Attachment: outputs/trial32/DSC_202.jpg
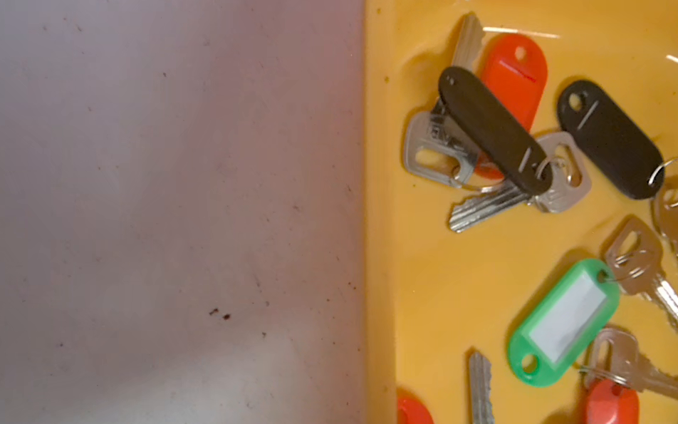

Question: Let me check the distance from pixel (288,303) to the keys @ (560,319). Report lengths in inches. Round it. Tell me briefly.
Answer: Estimated: 4 in.

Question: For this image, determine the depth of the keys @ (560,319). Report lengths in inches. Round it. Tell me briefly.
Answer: That's 6 in.

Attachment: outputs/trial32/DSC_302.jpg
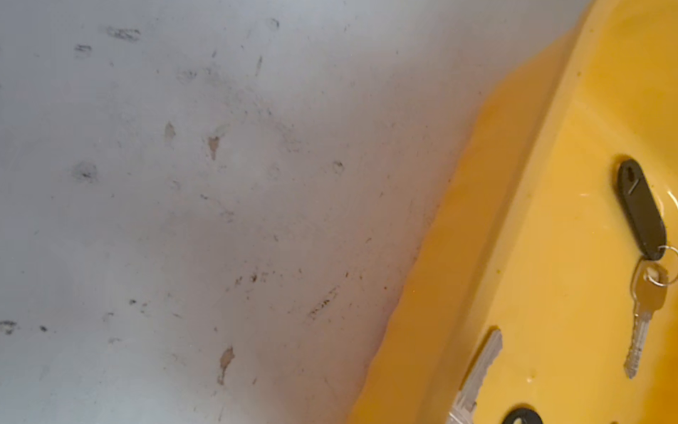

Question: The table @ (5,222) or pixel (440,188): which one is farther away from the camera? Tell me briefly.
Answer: I think pixel (440,188).

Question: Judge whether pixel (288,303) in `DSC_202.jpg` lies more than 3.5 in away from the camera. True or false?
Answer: true

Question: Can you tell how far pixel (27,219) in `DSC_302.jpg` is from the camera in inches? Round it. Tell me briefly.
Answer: It's 5 in away.

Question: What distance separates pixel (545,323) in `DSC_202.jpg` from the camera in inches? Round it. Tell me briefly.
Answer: Looks like 6 in.

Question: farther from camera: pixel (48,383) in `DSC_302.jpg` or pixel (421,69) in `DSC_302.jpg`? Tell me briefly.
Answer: It would be pixel (421,69) in `DSC_302.jpg`.

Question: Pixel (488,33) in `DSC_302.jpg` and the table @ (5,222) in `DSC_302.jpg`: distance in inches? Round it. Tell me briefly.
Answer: Straight line: 7 in.

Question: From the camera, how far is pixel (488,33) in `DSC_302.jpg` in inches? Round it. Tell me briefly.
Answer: It's roughly 8 in from the lens.

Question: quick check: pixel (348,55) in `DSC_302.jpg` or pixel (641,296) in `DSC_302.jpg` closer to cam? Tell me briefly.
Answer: Pixel (348,55) in `DSC_302.jpg` is nearer.

